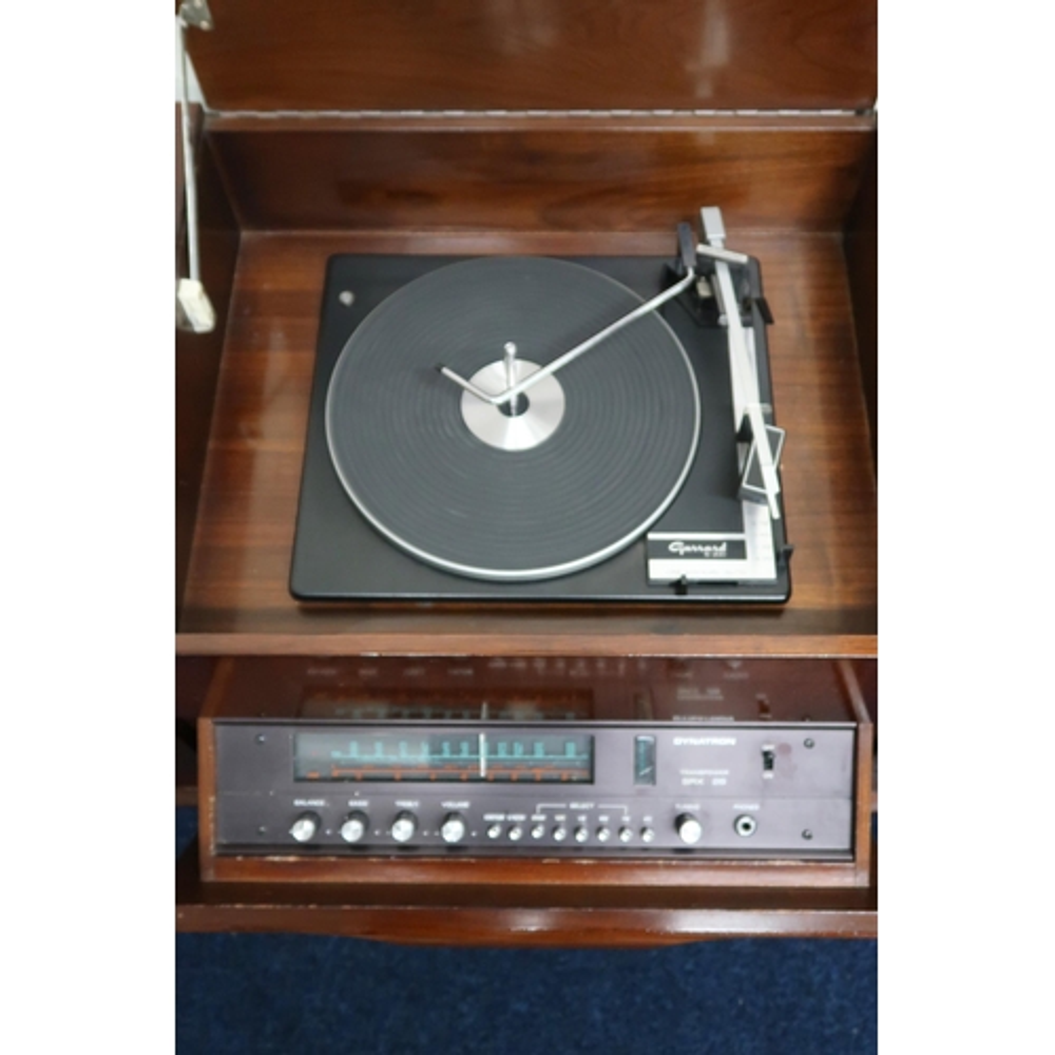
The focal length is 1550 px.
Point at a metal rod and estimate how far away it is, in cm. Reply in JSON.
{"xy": [188, 157], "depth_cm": 107.1}
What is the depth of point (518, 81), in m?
1.12
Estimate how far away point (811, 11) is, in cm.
106.6
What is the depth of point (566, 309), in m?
1.13
